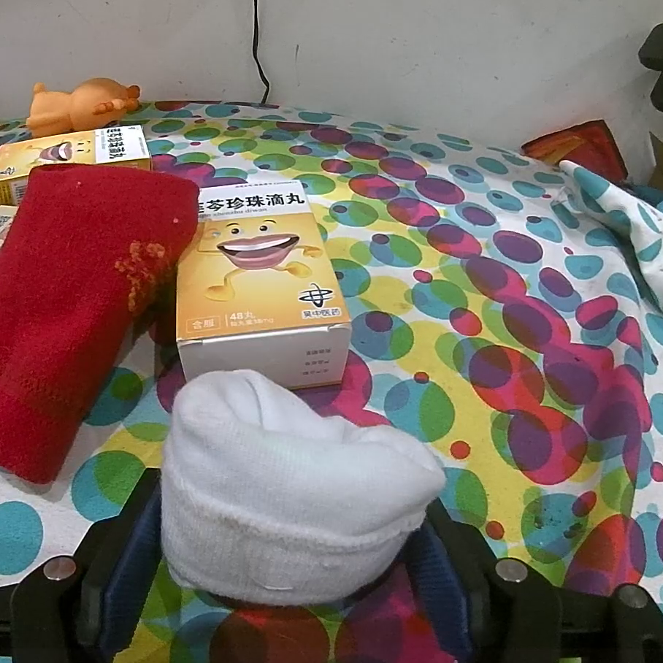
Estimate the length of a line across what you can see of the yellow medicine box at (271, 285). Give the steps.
Real size ≈ 5.0 cm
Edges: (176, 285), (338, 285)
Size in pixels = 338 - 176 = 162 px
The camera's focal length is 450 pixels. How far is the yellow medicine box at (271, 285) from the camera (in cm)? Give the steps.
Depth = focal length · real size / size in pixels = 450 · 5.0 / 162 = 13.9 cm
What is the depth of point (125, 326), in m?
0.126
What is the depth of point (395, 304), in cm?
17.3
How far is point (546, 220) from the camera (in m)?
0.222
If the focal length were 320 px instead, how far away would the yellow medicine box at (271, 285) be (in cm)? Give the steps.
Depth = focal length · real size / size in pixels = 320 · 5.0 / 162 = 9.9 cm
